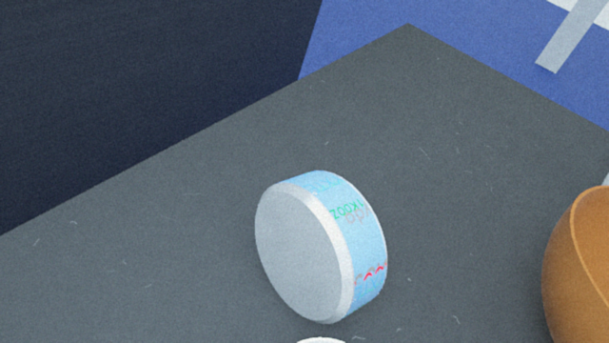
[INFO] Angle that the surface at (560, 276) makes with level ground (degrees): 80
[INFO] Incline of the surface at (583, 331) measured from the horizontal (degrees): 79
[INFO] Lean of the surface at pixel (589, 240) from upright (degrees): 28
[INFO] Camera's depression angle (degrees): 40
